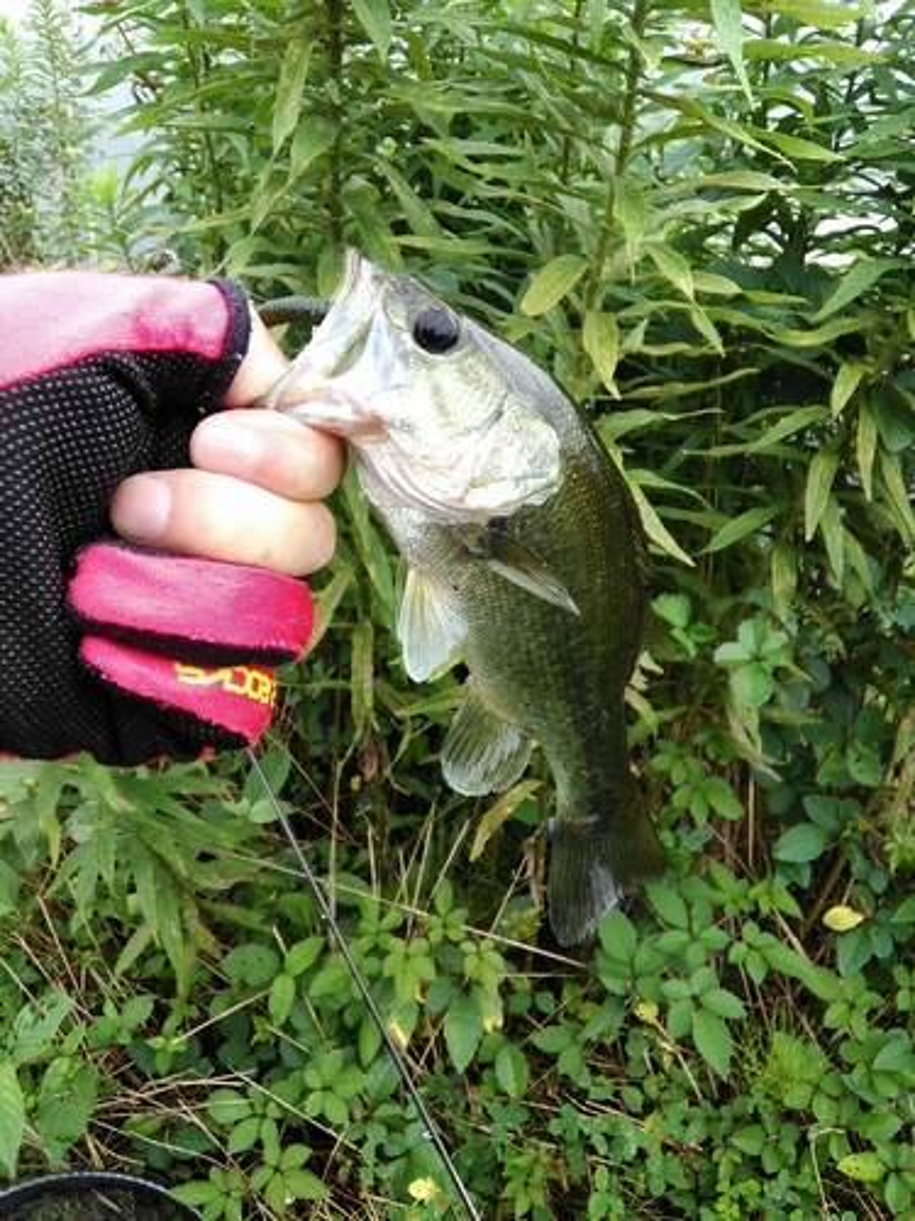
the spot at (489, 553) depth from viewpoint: 0.712 metres
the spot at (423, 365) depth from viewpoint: 0.678 metres
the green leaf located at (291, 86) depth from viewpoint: 0.854 metres
